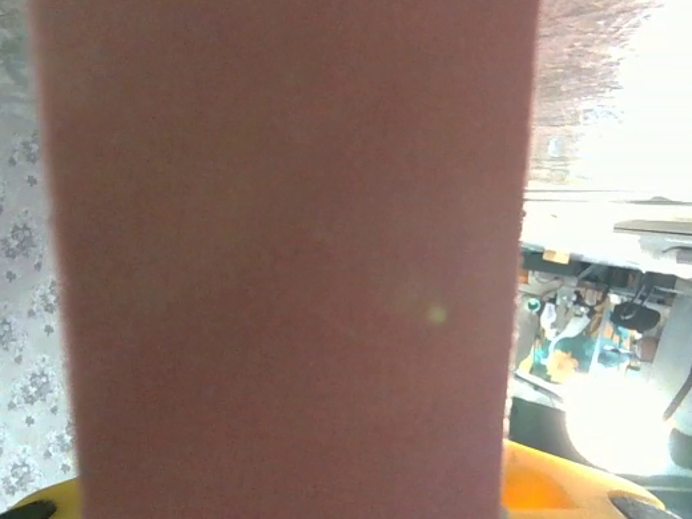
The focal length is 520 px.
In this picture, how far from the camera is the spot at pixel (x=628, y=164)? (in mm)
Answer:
231 mm, roughly.
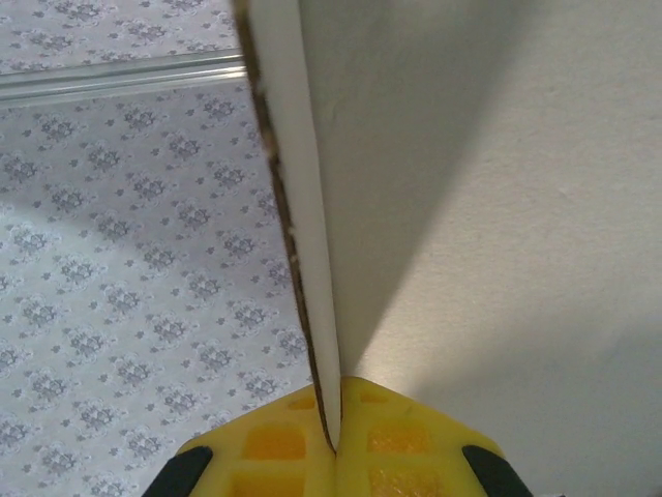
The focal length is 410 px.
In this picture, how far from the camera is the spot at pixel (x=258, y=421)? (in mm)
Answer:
72 mm, roughly.
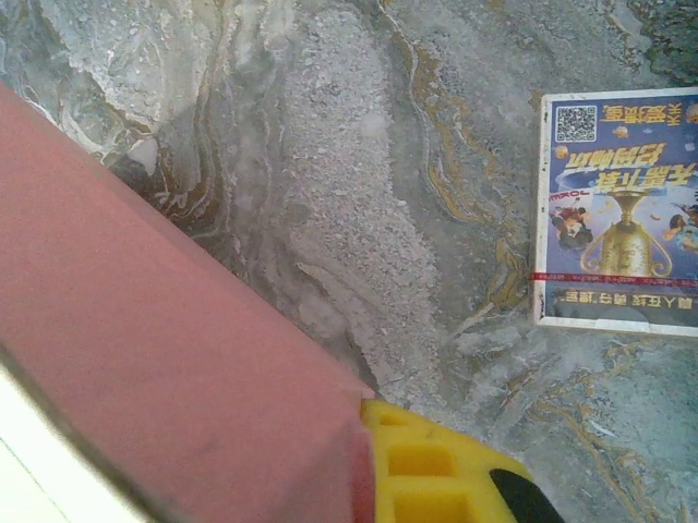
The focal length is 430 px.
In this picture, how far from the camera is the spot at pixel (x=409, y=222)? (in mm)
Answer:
192 mm, roughly.
